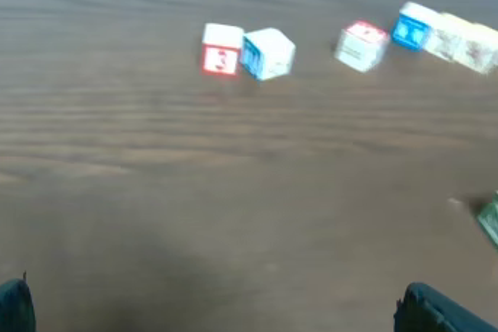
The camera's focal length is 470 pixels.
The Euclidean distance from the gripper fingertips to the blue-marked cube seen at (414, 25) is 16.6 inches.
